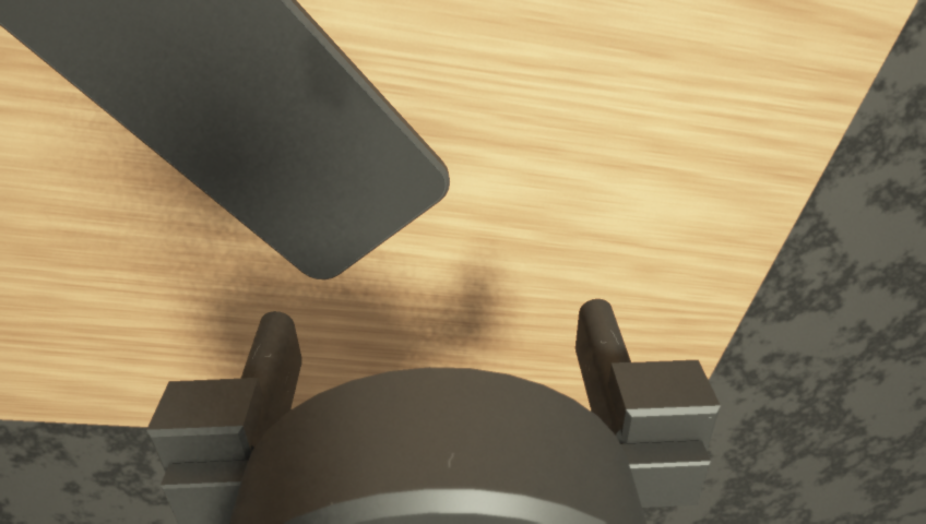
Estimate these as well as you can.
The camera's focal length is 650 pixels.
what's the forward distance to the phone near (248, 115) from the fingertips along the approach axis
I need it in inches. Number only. 3.3
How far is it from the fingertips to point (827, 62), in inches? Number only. 7.0
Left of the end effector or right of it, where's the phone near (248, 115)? left
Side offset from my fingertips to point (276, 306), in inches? left 2.8
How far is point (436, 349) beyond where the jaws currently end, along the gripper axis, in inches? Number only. 3.8
